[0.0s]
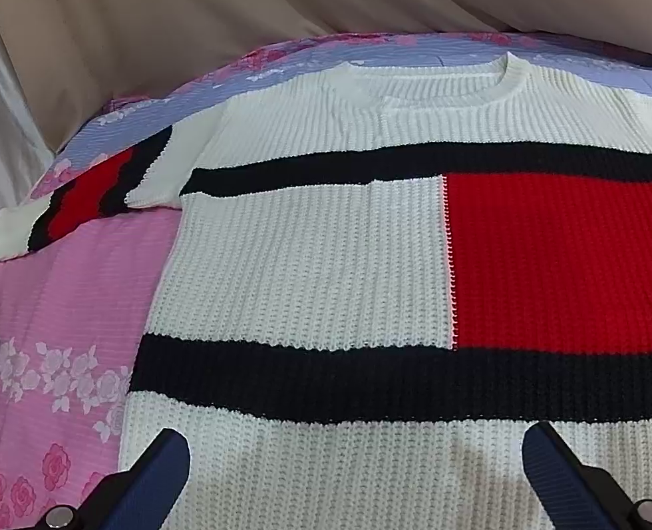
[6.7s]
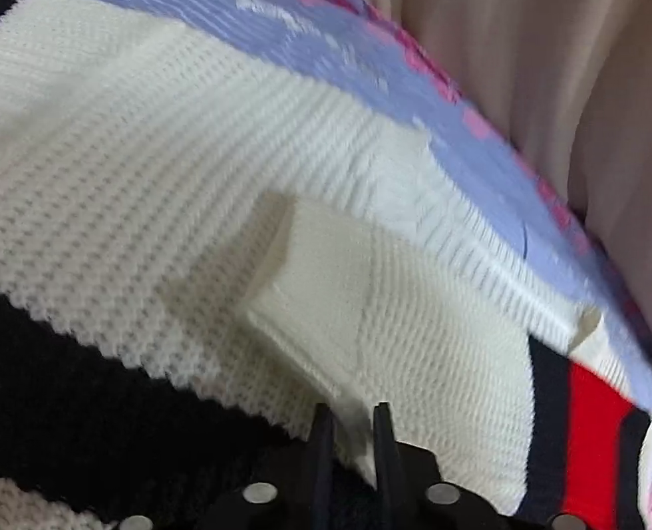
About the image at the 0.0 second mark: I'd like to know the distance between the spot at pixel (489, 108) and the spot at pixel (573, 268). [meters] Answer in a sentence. Measured in 3D, the distance from the spot at pixel (489, 108) to the spot at pixel (573, 268) is 0.204 m.
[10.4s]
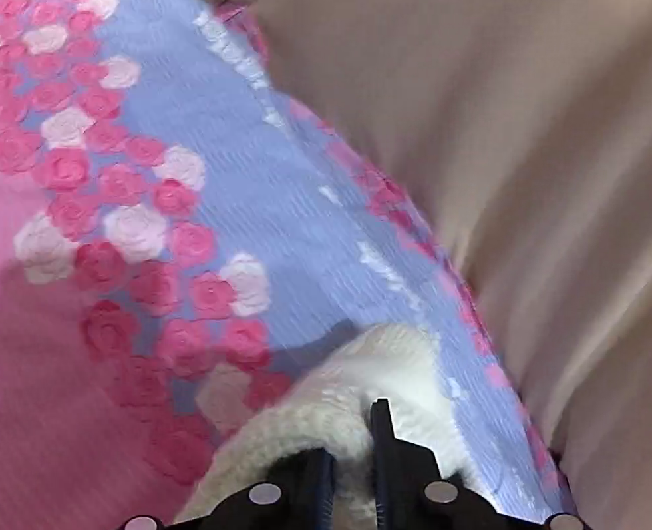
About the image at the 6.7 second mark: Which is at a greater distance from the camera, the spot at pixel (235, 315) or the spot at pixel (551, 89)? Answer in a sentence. Of the spot at pixel (235, 315) and the spot at pixel (551, 89), the camera is farther from the spot at pixel (551, 89).
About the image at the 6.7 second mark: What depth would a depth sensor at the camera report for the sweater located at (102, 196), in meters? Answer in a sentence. The distance from the camera to the sweater located at (102, 196) is 0.117 m.
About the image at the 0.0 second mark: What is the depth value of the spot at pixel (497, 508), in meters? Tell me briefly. The depth of the spot at pixel (497, 508) is 0.168 m.
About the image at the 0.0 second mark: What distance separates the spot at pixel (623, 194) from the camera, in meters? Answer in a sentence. Measured from the camera, the spot at pixel (623, 194) is 0.272 m away.
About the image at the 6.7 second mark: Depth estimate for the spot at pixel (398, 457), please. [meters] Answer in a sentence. The spot at pixel (398, 457) appears at a camera distance of 0.088 m.
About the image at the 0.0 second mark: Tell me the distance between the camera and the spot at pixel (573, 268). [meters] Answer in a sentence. The estimated depth of the spot at pixel (573, 268) from the camera is 0.243 m.
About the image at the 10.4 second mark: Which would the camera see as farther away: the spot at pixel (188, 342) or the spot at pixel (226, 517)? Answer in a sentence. Of the pair the spot at pixel (188, 342) and the spot at pixel (226, 517), the one farther out is the spot at pixel (188, 342).
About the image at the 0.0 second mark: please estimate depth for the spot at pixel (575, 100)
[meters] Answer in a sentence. Relative to the camera, the spot at pixel (575, 100) sits at a depth of 0.360 m.
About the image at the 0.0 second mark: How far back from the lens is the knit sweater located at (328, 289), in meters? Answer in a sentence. The estimated depth of the knit sweater located at (328, 289) from the camera is 0.271 m.
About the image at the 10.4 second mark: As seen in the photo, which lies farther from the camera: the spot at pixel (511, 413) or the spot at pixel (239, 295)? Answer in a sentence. Ranking the spot at pixel (511, 413) and the spot at pixel (239, 295) by depth, the farther comes out as the spot at pixel (511, 413).
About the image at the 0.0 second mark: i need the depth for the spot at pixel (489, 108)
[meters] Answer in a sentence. From where the picture was taken, the spot at pixel (489, 108) is about 0.369 m away.
